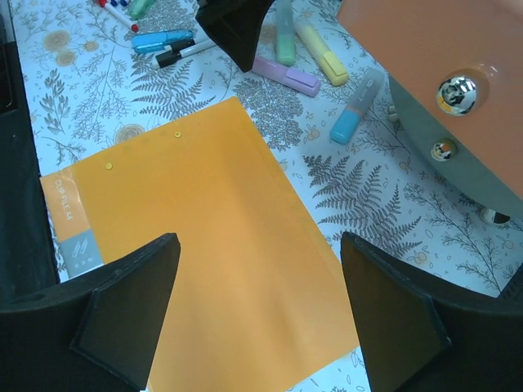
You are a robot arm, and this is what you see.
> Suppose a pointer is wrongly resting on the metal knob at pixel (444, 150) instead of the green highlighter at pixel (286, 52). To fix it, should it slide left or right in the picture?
left
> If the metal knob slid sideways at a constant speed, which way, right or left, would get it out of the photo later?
left
